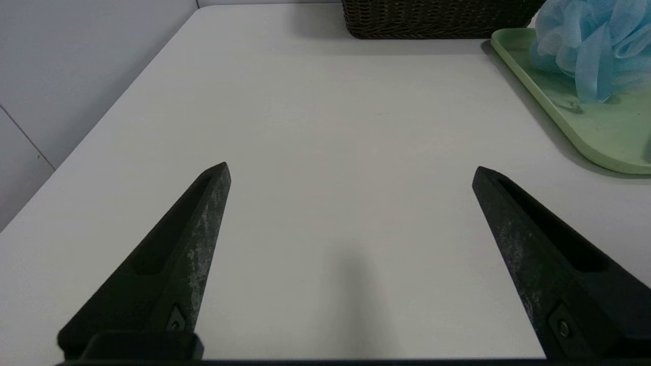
Pixel (117, 70) farther than pixel (604, 323) by? No need to be exact.
=> 12 in
Which is nearest the camera out of pixel (270, 84) and pixel (37, 132)?
=> Pixel (37, 132)
How far is pixel (387, 224) from where the picture was taken? No need to be exact.
=> 9 in
Compute the depth of pixel (41, 249) in camera coordinates. No need to be exact.
=> 8 in
need distance pixel (37, 132) to pixel (117, 70)
No need to be exact.
=> 5 in
